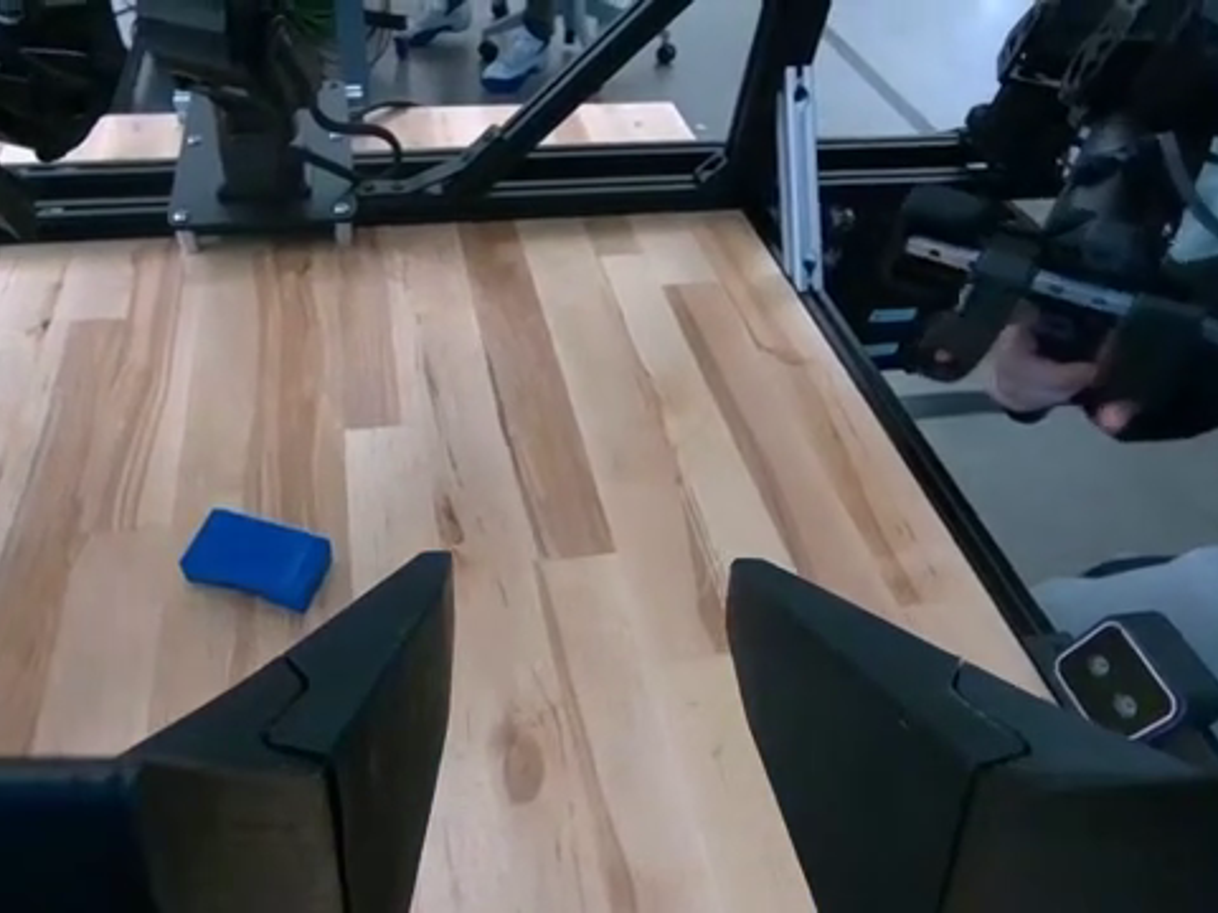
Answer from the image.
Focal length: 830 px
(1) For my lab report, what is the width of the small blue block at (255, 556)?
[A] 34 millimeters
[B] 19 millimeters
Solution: A
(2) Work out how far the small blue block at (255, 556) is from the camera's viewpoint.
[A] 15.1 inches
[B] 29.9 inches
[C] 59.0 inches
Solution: A
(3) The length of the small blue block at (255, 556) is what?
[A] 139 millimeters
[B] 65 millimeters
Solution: B
